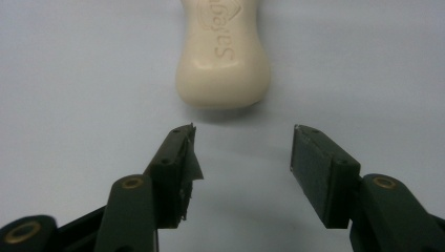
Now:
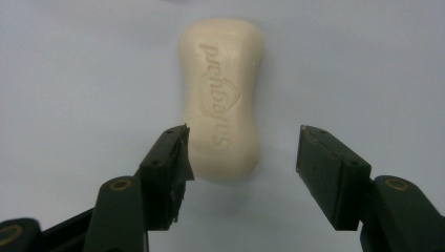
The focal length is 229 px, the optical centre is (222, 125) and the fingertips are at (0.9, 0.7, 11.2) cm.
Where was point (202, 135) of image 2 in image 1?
[203, 49]
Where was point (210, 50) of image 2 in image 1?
out of view
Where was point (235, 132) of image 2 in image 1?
[239, 43]
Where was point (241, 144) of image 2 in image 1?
[247, 55]
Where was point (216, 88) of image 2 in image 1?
[216, 2]
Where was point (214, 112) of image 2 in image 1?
[214, 25]
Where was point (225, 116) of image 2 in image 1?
[226, 27]
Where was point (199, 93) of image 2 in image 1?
[198, 10]
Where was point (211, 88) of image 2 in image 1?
[210, 3]
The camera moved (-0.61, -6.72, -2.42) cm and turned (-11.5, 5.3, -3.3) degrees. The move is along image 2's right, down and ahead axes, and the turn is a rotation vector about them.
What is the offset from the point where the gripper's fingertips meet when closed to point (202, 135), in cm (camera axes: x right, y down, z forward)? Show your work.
In image 1: (203, 49)
Lens distortion: small
With the camera's turn undone = (203, 49) rotated by (11.5, -5.3, 3.3) degrees = (185, -10)
Parallax in y = -10 - 135 = -145 px
Pixels from centre = -10 - 125 = -135 px
Depth = (focal length · move down - pixels from centre · move ahead) / parallax = (229 · (-6.72) - (-135) · (-2.42)) / (-145) = (-1538.88 - 326.7) / (-145) = -1865.58 / (-145) = 12.9 cm
Right of the camera = (x - centre x) · depth / focal length = (202 - 222) · 12.9 / 229 = -1.1 cm
Down from the camera = (y - centre y) · depth / focal length = (135 - 125) · 12.9 / 229 = 0.6 cm
From the fingertips = (right, down, depth) - fingertips = (-1.1, 0.6, 12.9) - (0.9, 0.7, 11.2) = (-2.0, -0.1, 1.7) cm
Would closing now pinch that exact spot? no
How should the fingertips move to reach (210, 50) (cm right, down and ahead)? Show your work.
In image 1: out of view, so can't triangulate
Depth ≈ 12.6 cm
Right of the camera = (x - centre x) · depth / focal length = (210 - 222) · 12.6 / 229 = -0.7 cm
Down from the camera = (y - centre y) · depth / focal length = (50 - 125) · 12.6 / 229 = -4.1 cm
From the fingertips = (right, down, depth) - fingertips = (-0.7, -4.1, 12.6) - (0.9, 0.7, 11.2) = (-1.6, -4.8, 1.4) cm
Would closing now pinch that exact spot? no
